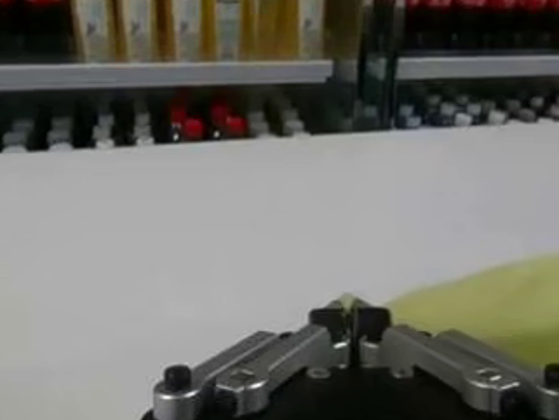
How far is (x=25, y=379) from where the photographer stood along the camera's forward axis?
26.6 cm

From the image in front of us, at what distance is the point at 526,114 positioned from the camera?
1254 mm

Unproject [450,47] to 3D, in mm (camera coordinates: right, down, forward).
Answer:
(334, -316, 1088)

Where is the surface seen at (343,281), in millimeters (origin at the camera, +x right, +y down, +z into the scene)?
(38, 41, 336)

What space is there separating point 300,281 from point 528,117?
1.088m

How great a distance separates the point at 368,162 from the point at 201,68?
55.3 centimetres

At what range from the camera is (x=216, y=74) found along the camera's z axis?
3.158 ft

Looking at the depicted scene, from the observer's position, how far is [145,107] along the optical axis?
1.139m

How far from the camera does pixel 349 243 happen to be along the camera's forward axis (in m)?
0.371

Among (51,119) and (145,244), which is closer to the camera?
(145,244)

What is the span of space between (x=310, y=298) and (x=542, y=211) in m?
0.209

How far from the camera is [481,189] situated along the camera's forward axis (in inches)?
17.49

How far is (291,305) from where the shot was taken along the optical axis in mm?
316

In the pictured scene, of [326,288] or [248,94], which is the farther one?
[248,94]

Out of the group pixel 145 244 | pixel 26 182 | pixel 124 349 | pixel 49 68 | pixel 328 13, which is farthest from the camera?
pixel 328 13

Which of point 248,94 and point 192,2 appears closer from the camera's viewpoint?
point 192,2

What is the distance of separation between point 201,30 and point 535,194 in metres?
0.675

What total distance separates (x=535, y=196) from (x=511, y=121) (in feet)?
2.753

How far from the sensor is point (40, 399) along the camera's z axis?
25.6 cm

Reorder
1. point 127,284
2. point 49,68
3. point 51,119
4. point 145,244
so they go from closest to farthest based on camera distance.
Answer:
point 127,284
point 145,244
point 49,68
point 51,119

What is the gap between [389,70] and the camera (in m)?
0.951

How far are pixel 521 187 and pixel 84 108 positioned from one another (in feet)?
3.028

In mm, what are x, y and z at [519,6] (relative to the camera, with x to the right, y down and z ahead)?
(470, -398, 1073)
